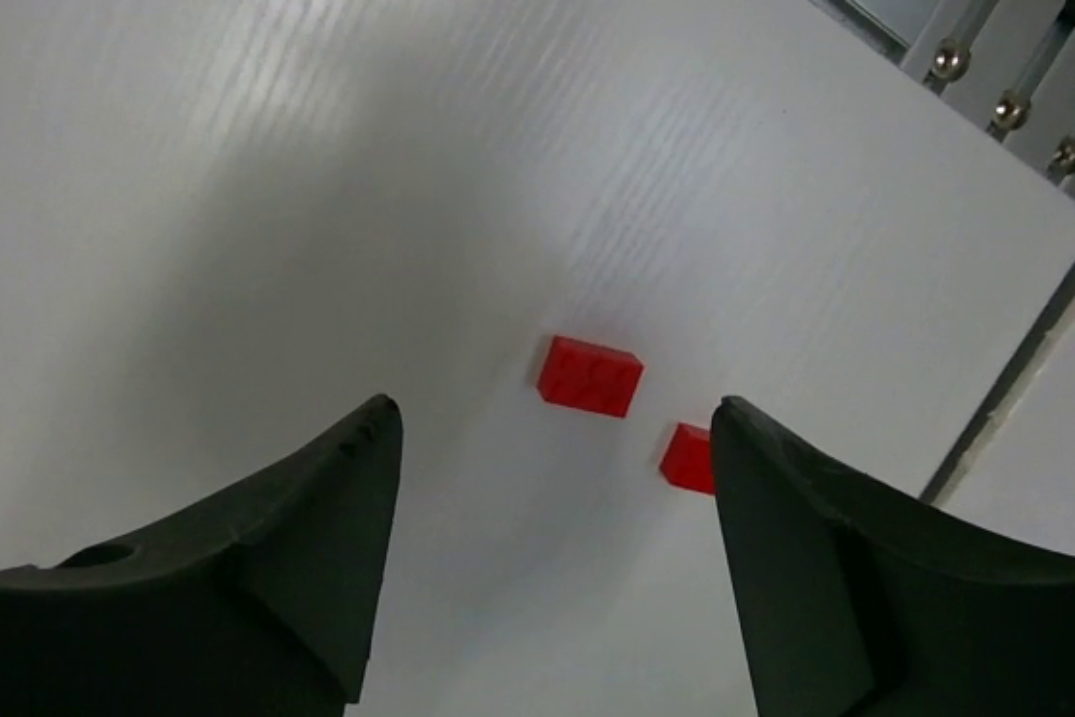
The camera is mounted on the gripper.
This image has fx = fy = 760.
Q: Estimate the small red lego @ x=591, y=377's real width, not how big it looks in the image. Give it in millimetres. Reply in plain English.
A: Around 17 mm across.
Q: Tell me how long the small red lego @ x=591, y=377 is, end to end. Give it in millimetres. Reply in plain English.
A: It's about 25 mm long.
